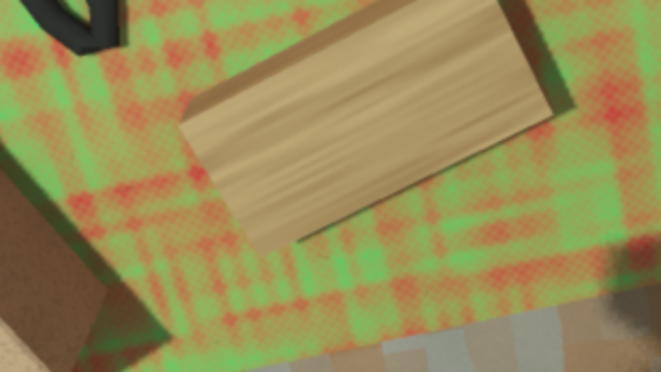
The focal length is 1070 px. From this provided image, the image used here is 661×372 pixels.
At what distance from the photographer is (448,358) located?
24.4 cm

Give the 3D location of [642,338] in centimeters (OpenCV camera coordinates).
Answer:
(7.0, 3.4, 24.1)

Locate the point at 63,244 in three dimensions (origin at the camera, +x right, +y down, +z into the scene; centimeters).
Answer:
(-5.8, 1.3, 23.1)

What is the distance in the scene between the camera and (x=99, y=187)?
0.229 m

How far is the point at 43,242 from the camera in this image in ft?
0.738

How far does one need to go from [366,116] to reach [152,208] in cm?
5.6

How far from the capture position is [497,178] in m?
0.227

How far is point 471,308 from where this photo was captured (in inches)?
9.38

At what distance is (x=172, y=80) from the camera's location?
8.66 inches

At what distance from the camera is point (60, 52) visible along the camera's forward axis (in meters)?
0.218

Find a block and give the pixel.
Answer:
(364, 105)

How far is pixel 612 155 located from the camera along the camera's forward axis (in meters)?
0.224
